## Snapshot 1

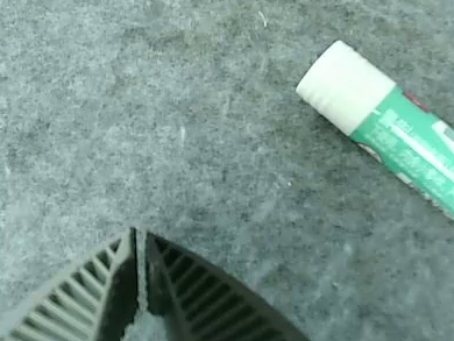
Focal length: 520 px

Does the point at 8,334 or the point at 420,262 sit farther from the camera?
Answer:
the point at 420,262
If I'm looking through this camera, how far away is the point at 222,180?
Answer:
0.158 m
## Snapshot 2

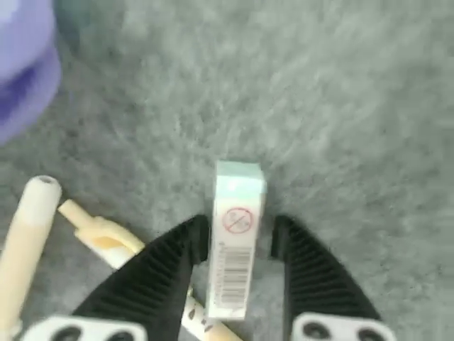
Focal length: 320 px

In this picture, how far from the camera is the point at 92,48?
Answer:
0.097 m
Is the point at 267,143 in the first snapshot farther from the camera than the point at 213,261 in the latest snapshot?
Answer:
yep
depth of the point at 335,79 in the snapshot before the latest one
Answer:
0.152 m
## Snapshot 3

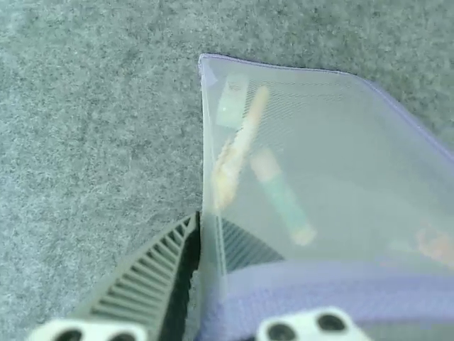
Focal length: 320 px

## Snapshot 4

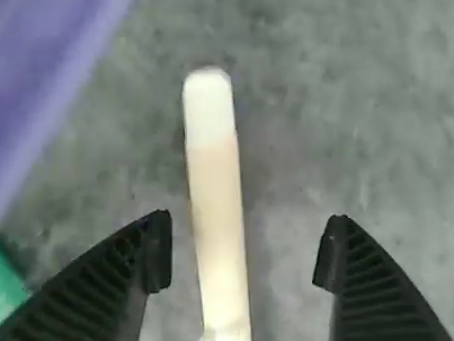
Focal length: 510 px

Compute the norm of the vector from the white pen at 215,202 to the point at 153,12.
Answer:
0.047 m
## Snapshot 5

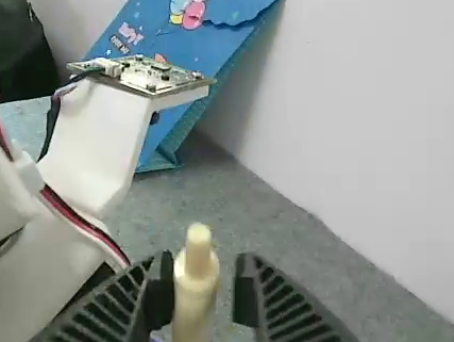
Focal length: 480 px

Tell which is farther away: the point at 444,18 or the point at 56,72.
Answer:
the point at 56,72
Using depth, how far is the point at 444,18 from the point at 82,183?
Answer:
0.368 m
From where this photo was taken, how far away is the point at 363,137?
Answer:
0.500 m
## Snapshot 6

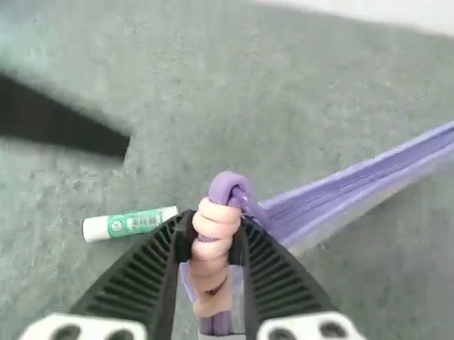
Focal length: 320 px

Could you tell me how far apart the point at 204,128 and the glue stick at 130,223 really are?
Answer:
0.126 m
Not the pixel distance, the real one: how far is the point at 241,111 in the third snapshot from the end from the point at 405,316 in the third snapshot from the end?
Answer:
0.057 m
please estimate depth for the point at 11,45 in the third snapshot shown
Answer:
0.223 m
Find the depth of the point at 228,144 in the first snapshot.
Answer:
0.161 m
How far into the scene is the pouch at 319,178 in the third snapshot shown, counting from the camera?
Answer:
0.189 m
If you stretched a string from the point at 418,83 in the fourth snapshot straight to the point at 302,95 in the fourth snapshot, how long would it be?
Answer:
0.027 m
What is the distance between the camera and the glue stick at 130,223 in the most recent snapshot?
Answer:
0.278 m
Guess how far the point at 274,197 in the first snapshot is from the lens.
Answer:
0.158 m
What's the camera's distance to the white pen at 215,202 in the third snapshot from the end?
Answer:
0.124 m
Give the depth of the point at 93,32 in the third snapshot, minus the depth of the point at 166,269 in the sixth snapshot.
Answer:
0.131 m
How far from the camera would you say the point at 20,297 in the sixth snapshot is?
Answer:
0.260 m
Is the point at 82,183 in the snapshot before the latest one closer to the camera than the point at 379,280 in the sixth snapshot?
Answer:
yep
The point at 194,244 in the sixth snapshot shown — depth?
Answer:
0.119 m
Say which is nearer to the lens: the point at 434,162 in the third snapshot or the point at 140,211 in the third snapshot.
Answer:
the point at 434,162 in the third snapshot
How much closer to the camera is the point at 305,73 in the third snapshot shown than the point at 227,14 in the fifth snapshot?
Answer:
0.322 m
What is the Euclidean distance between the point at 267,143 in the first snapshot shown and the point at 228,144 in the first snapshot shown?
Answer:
0.012 m
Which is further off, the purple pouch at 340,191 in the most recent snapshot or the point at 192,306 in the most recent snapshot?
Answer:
the point at 192,306 in the most recent snapshot
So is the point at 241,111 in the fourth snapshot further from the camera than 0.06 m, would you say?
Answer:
yep
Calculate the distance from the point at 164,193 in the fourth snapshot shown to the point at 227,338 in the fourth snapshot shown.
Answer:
0.043 m
